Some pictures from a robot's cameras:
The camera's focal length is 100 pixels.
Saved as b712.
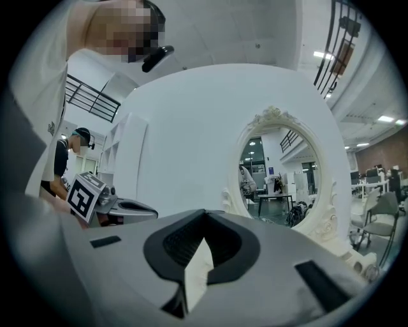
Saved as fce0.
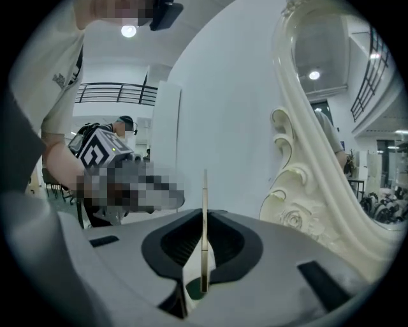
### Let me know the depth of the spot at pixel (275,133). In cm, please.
Somewhere near 21 cm.

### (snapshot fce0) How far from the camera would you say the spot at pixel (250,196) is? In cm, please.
Roughly 27 cm from the viewpoint.

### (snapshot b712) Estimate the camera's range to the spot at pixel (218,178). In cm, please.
The camera is 55 cm from the spot at pixel (218,178).

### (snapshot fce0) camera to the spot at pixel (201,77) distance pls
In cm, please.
It's roughly 54 cm from the lens.

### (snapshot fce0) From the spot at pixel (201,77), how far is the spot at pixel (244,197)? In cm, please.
Approximately 76 cm.

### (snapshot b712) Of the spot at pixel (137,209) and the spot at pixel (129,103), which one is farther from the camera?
The more distant is the spot at pixel (129,103).

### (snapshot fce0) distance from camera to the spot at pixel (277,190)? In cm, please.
Around 18 cm.

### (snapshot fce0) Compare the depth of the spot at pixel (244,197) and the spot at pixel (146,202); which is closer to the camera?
The spot at pixel (146,202) is closest.

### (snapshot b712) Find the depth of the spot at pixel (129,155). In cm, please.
Approximately 82 cm.

